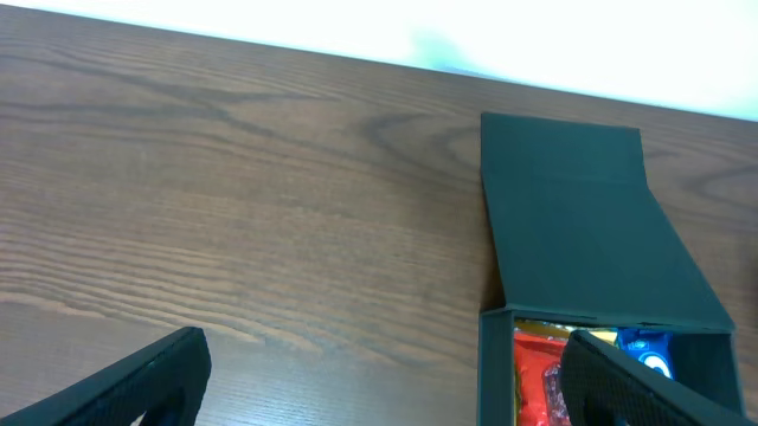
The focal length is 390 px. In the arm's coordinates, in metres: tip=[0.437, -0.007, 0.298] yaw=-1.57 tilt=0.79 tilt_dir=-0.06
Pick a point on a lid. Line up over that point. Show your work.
Lid: pixel (596, 264)
Going straight down, the gripper lands at: (359, 346)
Offset right in the picture ≈ 0.222 m
Offset up in the picture ≈ 0.077 m
Picture right, in the arm's axes = (cos(yaw), sin(yaw)) = (cos(-1.57), sin(-1.57)) = (0.001, -1.000)
Picture up, in the arm's axes = (-sin(yaw), cos(yaw)) = (1.000, 0.001)
Move = offset right × picture right + offset up × picture up = 0.222 × (0.001, -1.000) + 0.077 × (1.000, 0.001) = (0.077, -0.222) m
Target = tip + move = (0.437, -0.007) + (0.077, -0.222) = (0.514, -0.229) m
Distance to move = √(0.077² + (-0.222)²) = 0.235 m
Lined up to begin with (within 0.02 m)? 0.235 ≥ 0.02, so no
